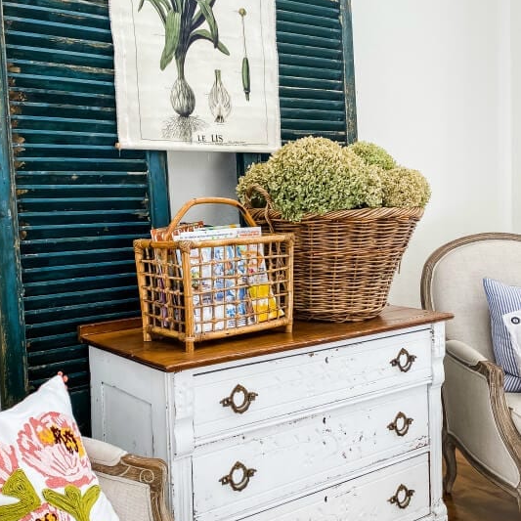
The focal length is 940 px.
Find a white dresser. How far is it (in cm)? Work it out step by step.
Location: (288, 448)
Edges: (92, 392), (441, 492)
Span in pixels = √((441 - 92)² + (492 - 392)²) = 363 px
Real span ≈ 92.1 cm
Depth = focal length · real span / span in pixels = 940 · 92.1 / 363 = 238.5 cm
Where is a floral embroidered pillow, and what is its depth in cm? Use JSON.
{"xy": [14, 511], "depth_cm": 182.7}
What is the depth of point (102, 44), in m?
2.575
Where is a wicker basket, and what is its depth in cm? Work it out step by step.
Location: (342, 258)
Edges: (254, 217), (399, 262)
Span in pixels = √((399 - 254)² + (262 - 217)²) = 152 px
Real span ≈ 41.0 cm
Depth = focal length · real span / span in pixels = 940 · 41.0 / 152 = 253.6 cm
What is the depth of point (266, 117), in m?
2.897
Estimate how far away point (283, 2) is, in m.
2.959
